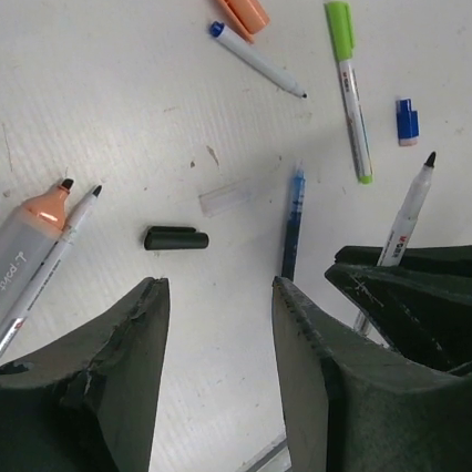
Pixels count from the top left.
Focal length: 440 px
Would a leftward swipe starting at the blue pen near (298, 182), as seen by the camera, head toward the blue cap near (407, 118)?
no

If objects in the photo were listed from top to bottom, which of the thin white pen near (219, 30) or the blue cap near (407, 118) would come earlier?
the thin white pen

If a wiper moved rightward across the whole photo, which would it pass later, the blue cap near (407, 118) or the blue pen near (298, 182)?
the blue cap

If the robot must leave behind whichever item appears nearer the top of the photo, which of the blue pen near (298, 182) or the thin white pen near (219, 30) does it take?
the blue pen

